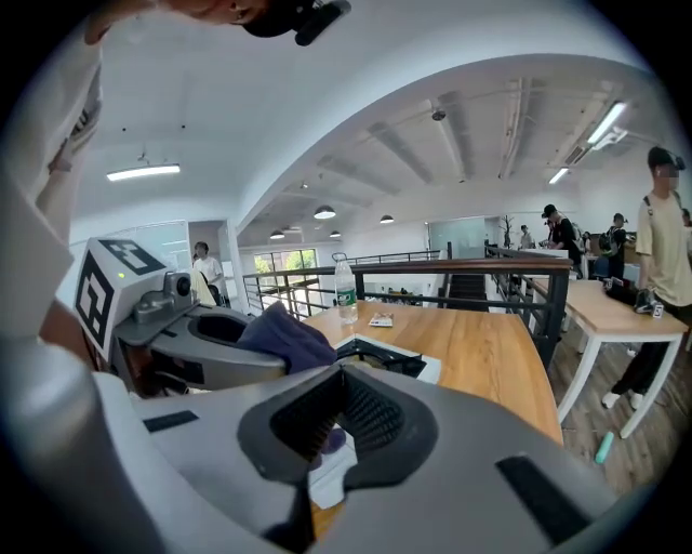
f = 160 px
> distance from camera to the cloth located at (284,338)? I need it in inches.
About 5.0in.
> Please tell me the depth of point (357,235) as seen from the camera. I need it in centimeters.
About 732.5cm.
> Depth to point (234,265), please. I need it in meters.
About 3.144m.
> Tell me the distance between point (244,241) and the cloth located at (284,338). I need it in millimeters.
About 6501mm.
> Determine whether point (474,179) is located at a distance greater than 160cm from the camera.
Yep.
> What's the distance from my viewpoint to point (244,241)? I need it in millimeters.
About 5279mm.
